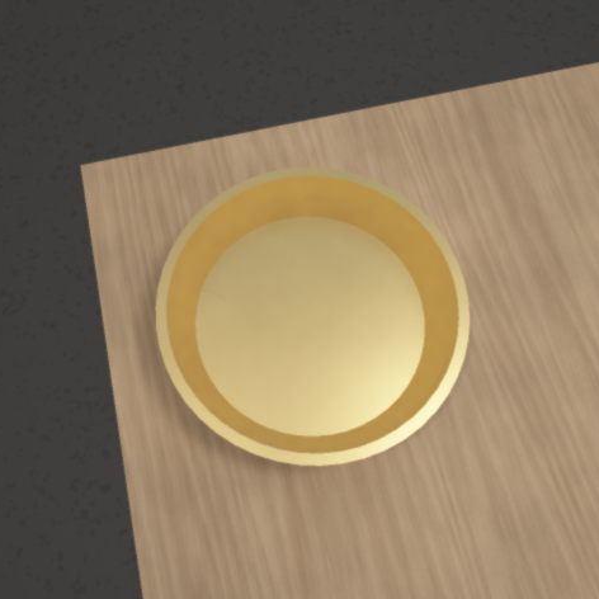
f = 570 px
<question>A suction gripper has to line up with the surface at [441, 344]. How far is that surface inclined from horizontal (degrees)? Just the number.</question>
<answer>67</answer>
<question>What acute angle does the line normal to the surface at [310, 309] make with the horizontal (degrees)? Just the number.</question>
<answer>90</answer>
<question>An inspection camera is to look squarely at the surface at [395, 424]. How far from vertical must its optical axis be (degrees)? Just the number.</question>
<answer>70</answer>
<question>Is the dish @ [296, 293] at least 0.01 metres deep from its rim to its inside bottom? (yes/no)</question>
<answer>yes</answer>
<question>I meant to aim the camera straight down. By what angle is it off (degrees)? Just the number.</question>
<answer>19</answer>
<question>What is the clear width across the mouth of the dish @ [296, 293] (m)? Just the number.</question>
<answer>0.12</answer>
